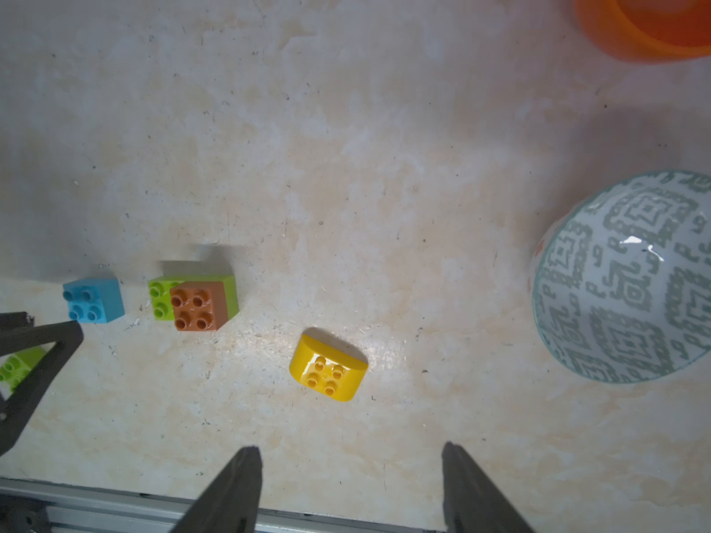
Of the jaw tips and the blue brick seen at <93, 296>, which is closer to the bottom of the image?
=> The jaw tips are nearer the bottom of the image than the blue brick seen at <93, 296>.
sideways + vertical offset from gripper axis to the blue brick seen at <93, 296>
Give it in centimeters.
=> Go 21.4 cm left and 3.3 cm down.
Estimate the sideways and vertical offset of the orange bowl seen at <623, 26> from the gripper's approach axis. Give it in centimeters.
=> Go 12.6 cm right and 12.4 cm up.
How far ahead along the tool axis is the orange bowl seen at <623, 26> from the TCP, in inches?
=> 4.5 in or so.
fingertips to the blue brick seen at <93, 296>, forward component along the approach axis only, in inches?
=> Roughly 5.8 in.
